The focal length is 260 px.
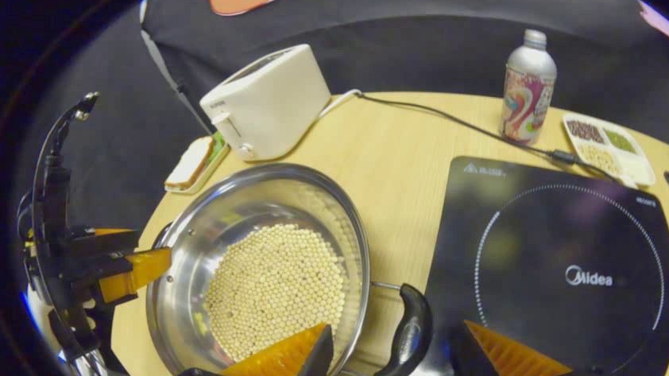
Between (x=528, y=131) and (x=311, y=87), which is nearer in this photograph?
(x=528, y=131)

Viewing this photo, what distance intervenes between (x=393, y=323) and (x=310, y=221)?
14.1 centimetres

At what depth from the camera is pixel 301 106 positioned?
1.417ft

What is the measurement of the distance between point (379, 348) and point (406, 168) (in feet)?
0.801

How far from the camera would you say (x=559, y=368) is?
0.146 feet

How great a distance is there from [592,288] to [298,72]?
514 mm

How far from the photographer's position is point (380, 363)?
168mm

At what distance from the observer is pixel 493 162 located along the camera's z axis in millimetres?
232

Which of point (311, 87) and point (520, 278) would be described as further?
point (311, 87)

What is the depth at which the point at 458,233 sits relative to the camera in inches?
7.58

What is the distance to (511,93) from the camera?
257mm

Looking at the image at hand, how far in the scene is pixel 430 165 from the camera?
317mm

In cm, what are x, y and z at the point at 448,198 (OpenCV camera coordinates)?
(10.5, 0.9, 22.2)

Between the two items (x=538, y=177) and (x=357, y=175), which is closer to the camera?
(x=538, y=177)

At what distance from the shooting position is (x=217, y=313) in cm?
23.5

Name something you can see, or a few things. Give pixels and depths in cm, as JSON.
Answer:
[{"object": "induction cooktop", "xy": [562, 288], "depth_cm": 12.0}]

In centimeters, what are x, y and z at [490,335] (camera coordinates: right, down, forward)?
(7.7, 8.4, 9.2)

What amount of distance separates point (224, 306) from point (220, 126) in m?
0.299
